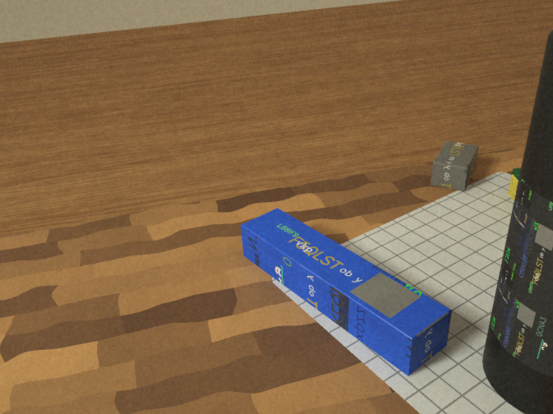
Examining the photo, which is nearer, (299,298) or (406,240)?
(299,298)

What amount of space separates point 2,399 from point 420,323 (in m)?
0.303

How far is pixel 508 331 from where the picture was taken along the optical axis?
1.150 ft

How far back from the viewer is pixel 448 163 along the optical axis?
23.94 inches

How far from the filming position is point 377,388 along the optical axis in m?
0.385

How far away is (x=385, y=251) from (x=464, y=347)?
132 mm

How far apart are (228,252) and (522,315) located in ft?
0.921

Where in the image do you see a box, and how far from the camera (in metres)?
[454, 166], 0.604 metres

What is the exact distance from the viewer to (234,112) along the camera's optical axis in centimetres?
281.7

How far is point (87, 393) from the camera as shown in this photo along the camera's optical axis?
1.289 feet

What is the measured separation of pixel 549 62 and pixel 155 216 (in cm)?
42.7

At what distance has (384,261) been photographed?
510mm

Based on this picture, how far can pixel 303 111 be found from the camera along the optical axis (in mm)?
2791

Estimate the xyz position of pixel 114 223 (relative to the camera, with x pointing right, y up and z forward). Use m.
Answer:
(-0.174, -0.017, 0.592)

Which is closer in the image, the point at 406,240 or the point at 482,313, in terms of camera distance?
the point at 482,313

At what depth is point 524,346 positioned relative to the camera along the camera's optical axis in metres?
0.341

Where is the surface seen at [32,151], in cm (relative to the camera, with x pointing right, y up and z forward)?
(-112.2, 25.6, 251.9)
